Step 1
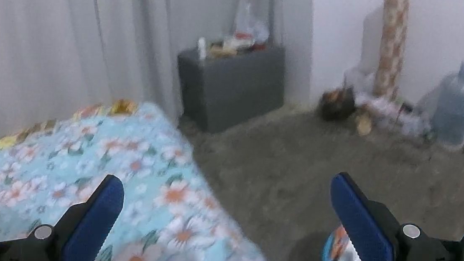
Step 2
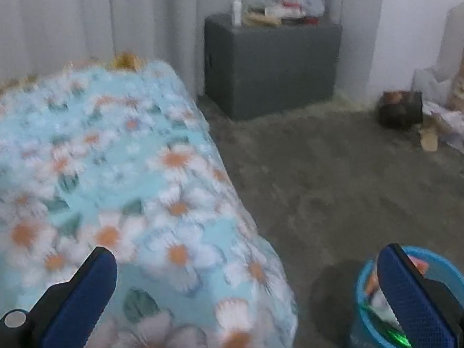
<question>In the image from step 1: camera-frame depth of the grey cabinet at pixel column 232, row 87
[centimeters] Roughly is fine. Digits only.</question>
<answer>126</answer>
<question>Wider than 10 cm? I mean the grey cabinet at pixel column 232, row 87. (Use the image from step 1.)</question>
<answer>yep</answer>
